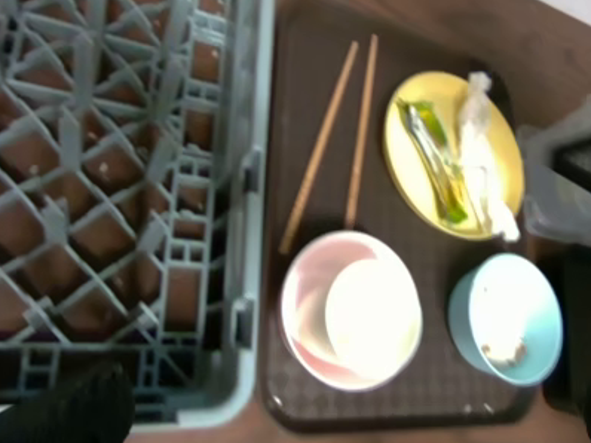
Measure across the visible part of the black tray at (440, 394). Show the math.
Real size ≈ 40.5 cm
Edges: (380, 22), (399, 428)
Size in pixels = √((399 - 380)² + (428 - 22)²) = 406 px
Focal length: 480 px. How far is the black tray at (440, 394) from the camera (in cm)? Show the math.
Distance from the camera = focal length × real size / size in pixels = 480 × 40.5 / 406 = 47.9 cm
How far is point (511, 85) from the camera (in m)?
0.613
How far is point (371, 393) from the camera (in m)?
0.411
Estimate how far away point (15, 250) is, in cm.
30.6
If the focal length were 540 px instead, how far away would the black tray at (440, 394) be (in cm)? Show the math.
Distance from the camera = focal length × real size / size in pixels = 540 × 40.5 / 406 = 53.9 cm
